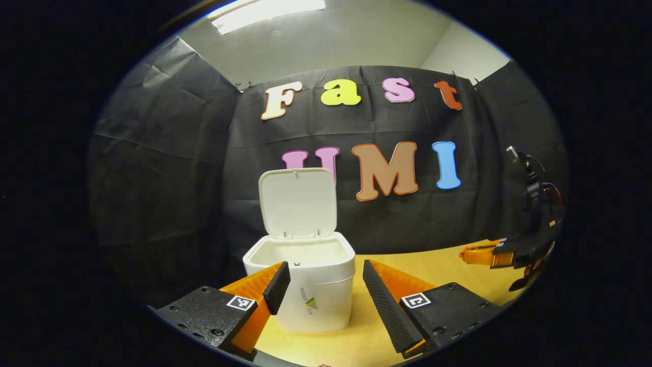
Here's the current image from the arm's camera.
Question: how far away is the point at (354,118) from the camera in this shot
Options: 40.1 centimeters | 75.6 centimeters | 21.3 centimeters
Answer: 75.6 centimeters

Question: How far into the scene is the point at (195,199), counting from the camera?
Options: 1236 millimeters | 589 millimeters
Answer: 589 millimeters

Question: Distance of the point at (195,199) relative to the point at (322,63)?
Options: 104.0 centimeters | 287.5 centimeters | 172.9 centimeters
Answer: 172.9 centimeters

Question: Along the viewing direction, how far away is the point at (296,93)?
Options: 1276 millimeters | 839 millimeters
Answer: 839 millimeters

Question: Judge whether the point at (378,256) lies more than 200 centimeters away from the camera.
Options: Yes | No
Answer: No

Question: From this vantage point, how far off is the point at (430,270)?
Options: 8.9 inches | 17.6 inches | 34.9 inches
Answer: 17.6 inches

